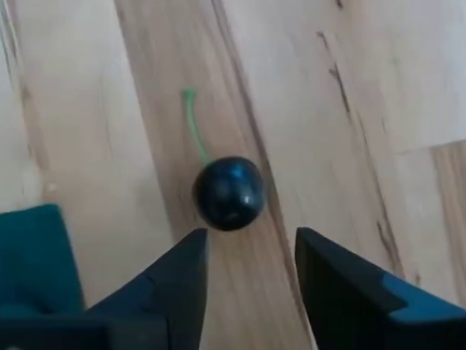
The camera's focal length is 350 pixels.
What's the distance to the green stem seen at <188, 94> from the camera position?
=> around 13.4 centimeters
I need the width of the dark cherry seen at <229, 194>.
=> around 2.4 centimeters
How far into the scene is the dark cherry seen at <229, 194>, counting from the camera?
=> around 11.6 centimeters
